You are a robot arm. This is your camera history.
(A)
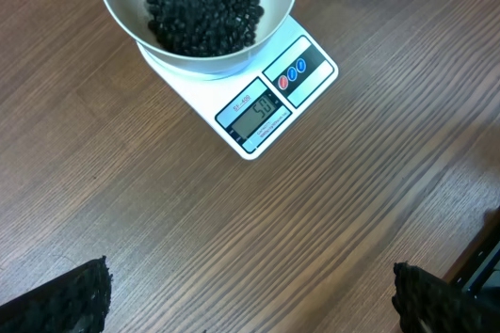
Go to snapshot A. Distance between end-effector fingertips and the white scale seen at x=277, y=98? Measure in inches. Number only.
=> 10.4
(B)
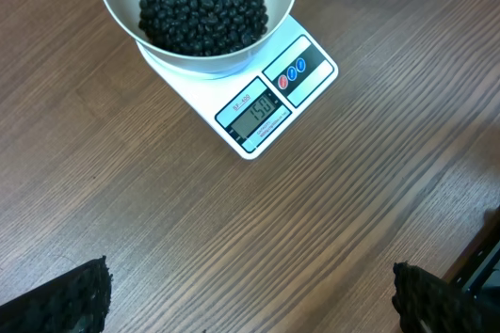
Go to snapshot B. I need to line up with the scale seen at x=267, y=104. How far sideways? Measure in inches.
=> 0.4 to the right
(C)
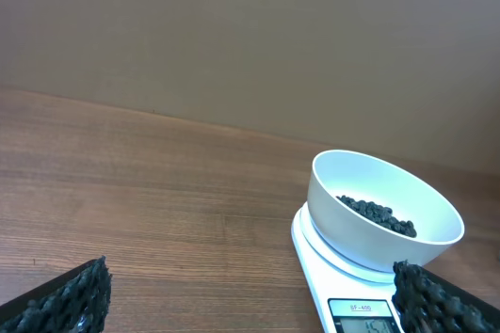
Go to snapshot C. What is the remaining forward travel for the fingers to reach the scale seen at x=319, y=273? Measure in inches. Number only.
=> 6.4
